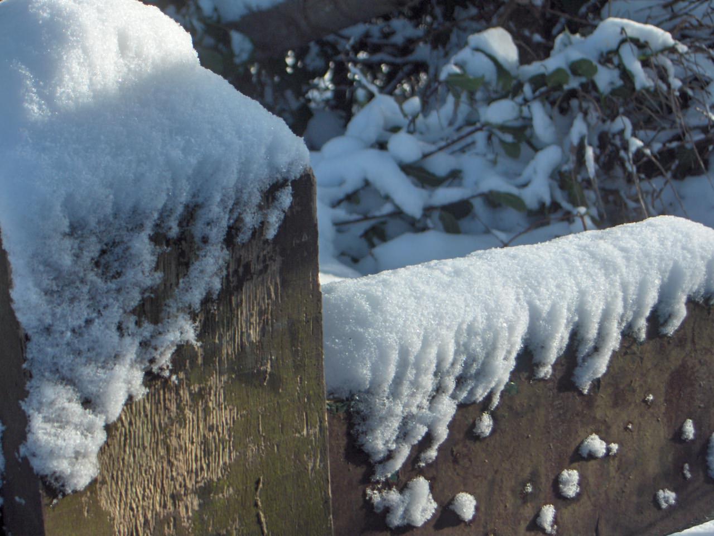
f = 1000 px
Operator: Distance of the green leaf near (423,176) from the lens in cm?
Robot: 94.1cm
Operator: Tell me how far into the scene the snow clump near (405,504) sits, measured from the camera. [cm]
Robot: 53.2cm
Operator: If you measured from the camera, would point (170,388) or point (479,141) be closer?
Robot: point (170,388)
